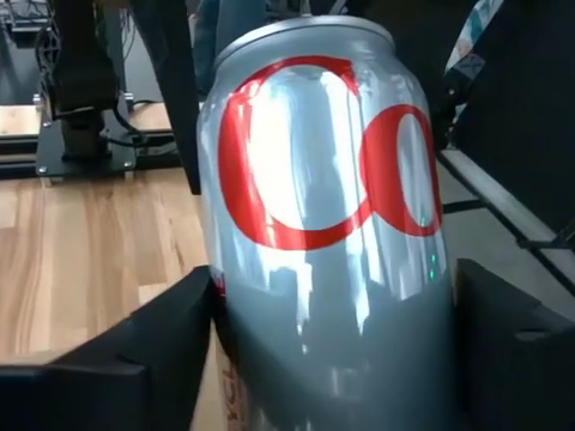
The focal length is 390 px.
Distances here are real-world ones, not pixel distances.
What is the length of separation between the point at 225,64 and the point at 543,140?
214.0 centimetres

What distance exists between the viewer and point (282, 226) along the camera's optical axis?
0.269 feet

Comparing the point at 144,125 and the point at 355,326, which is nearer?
the point at 355,326

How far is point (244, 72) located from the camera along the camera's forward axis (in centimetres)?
8.9

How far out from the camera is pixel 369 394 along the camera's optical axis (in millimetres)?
78

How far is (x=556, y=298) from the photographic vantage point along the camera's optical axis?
61.59 inches

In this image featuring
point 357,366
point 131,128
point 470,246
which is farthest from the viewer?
point 470,246

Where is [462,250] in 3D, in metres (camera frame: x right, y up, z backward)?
(0.724, -0.146, -1.643)

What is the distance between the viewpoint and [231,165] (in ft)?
0.285

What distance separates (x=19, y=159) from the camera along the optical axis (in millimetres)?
485

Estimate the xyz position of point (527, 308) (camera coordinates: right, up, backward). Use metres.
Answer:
(0.047, -0.018, -0.078)

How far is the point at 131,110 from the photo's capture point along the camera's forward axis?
604mm

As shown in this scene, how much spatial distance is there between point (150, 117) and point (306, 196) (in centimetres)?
58.6

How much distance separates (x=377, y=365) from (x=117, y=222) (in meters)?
0.453

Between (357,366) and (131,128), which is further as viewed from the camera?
(131,128)

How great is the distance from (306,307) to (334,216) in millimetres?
20

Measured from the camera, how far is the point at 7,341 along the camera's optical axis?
0.343m

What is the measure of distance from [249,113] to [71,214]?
45.4cm

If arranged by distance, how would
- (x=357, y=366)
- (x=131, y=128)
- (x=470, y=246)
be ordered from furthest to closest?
1. (x=470, y=246)
2. (x=131, y=128)
3. (x=357, y=366)

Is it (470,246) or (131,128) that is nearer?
(131,128)

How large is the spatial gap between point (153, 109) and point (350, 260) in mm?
618

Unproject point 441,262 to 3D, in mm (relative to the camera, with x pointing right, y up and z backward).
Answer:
(34, -10, -87)

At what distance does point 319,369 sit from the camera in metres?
0.079
